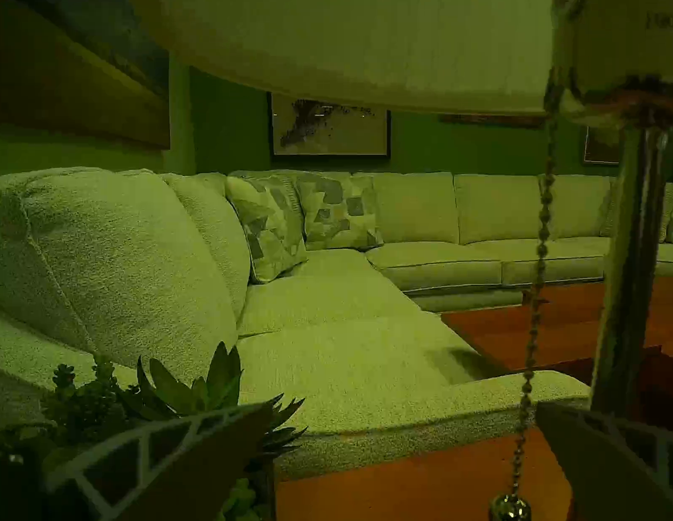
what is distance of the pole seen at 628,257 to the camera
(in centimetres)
The pole seen at 628,257 lies at roughly 9 centimetres from the camera.
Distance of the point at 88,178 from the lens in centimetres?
The point at 88,178 sits 59 centimetres from the camera.
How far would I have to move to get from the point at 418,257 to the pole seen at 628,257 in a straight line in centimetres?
Going straight from the point at 418,257 to the pole seen at 628,257 covers 196 centimetres.
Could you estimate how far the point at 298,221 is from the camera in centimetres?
The range from the camera to the point at 298,221 is 196 centimetres.
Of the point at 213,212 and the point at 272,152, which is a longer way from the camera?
Out of the point at 213,212 and the point at 272,152, the one further from the camera is the point at 272,152.
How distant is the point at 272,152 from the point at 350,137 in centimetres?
A straight line from the point at 350,137 to the point at 272,152 would be 51 centimetres long.
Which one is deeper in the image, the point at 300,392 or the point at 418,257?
Between the point at 418,257 and the point at 300,392, the one lying at greater depth is the point at 418,257.
